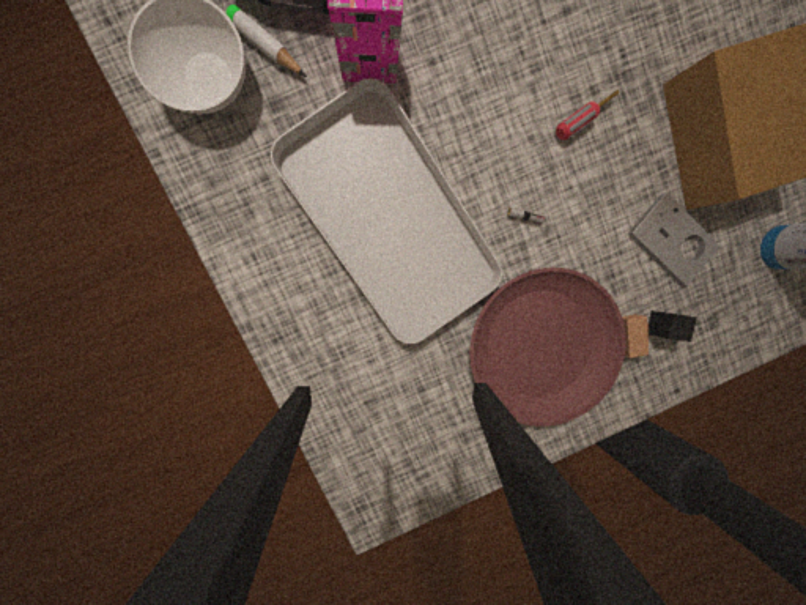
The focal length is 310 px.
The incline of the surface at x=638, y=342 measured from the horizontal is 1°.
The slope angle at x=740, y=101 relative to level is 0°.
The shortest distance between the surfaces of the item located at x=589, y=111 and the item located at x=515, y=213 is 90 mm.
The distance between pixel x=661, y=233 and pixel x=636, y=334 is 135 mm.
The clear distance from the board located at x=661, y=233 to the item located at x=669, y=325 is 37 mm.
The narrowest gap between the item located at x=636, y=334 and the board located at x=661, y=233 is 67 mm.
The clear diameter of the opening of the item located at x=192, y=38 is 100 mm.
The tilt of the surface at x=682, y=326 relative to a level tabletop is 0°.
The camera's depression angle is 82°.
